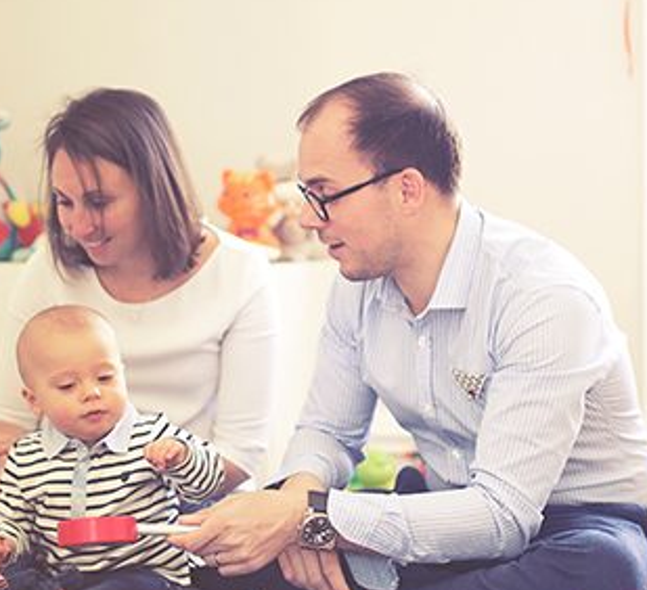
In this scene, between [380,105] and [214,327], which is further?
[214,327]

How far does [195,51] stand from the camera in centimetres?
406

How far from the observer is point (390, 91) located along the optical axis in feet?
6.86

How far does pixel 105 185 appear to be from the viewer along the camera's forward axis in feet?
7.75

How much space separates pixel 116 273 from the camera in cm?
249

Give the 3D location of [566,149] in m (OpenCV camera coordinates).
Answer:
(0.50, -0.30, 3.83)

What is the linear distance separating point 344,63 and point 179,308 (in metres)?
1.61

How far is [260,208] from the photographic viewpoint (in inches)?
143

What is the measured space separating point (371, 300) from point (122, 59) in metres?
2.01

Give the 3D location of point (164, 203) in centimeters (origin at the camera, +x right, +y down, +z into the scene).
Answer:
(-20, -12, 241)

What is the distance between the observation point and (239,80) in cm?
403

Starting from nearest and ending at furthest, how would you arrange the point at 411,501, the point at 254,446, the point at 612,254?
the point at 411,501, the point at 254,446, the point at 612,254

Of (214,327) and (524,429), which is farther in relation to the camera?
(214,327)

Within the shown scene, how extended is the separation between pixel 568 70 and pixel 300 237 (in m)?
0.66

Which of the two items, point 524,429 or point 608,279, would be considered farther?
point 608,279

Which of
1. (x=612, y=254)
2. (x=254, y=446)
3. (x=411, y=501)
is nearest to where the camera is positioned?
(x=411, y=501)

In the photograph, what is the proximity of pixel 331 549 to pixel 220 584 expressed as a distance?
0.22 meters

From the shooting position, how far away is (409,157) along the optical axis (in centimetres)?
209

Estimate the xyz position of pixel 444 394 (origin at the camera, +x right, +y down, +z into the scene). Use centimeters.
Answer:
(14, 12, 215)

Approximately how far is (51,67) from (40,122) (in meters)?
0.12

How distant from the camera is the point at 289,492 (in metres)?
2.07

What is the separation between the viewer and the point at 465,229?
2.12 metres

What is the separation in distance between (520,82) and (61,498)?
75.5 inches
